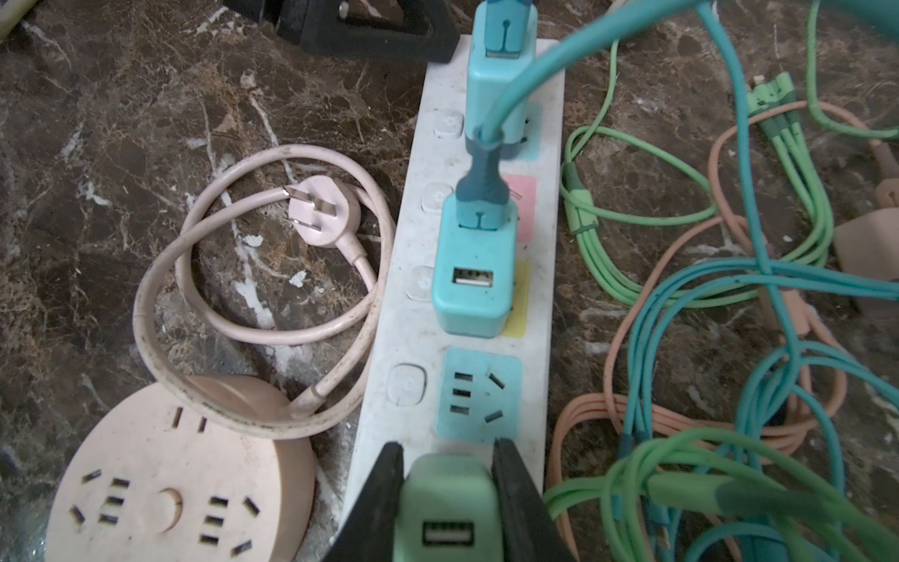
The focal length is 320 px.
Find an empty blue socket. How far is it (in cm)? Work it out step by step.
Position in the image: (479, 394)
Opposite edges: (440, 392), (520, 401)
Apparent span = sqrt((520 - 440)**2 + (401 - 392)**2) = 81 px
True span ~ 3.3 cm
Depth = focal length * true span / apparent span = 320 * 3.3 / 81 = 13.0 cm
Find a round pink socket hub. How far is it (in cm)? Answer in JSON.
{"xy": [165, 486], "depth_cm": 13.2}
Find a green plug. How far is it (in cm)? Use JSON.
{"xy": [447, 512], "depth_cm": 7.2}
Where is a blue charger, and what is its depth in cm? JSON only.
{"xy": [475, 287], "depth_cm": 9.7}
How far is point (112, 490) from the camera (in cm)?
13.3
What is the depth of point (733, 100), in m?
0.198
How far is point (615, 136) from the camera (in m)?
0.193
